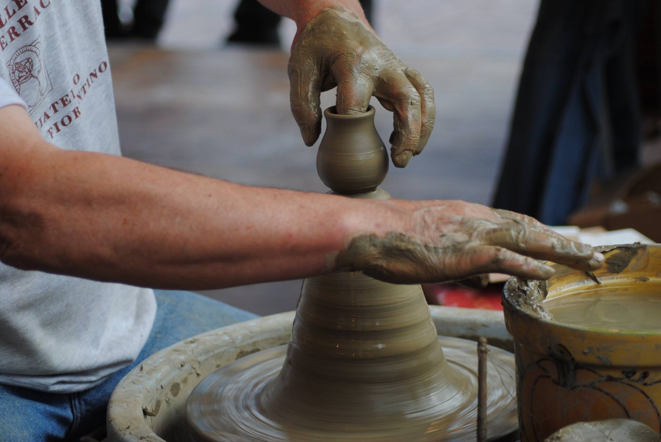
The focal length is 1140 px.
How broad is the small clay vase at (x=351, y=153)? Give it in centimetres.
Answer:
5.3
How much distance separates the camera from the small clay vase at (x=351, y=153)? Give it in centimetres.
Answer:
86.2
